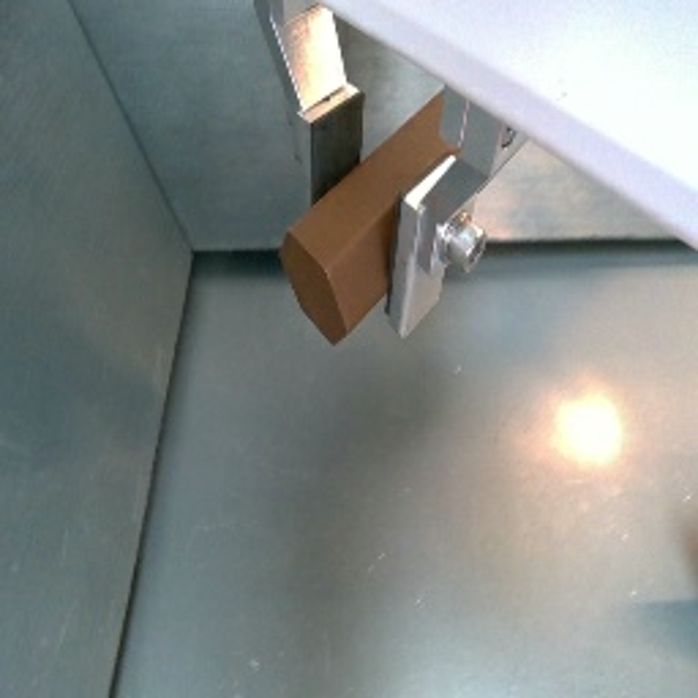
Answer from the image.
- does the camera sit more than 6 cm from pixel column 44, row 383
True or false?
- true
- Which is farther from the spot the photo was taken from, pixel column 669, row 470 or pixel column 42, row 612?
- pixel column 669, row 470
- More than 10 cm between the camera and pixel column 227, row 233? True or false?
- true
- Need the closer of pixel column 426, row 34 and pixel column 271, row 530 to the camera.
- pixel column 426, row 34
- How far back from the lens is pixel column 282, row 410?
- 18.7 cm
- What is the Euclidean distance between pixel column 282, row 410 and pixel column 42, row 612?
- 9.6 cm
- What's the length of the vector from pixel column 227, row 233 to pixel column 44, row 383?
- 10.3 cm
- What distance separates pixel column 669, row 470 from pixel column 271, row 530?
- 16.6 cm
